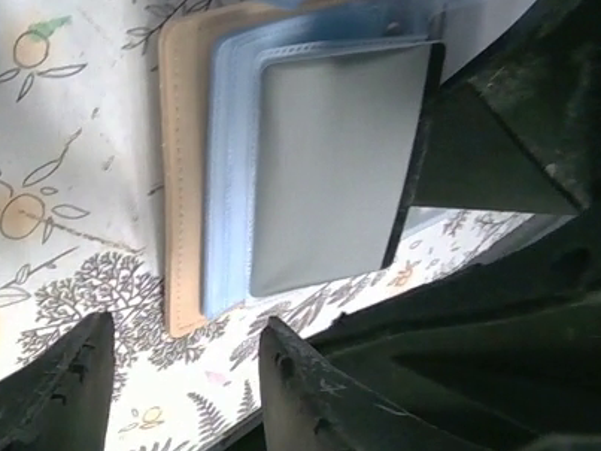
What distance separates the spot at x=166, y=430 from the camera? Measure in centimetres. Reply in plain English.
Somewhere near 23.5 cm.

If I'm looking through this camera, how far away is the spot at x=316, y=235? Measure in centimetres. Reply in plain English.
Roughly 21.2 cm.

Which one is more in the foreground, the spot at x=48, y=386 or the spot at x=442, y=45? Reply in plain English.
The spot at x=48, y=386 is in front.

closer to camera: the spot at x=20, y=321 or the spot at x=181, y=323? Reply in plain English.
It's the spot at x=20, y=321.

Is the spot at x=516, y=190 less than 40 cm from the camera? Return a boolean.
true

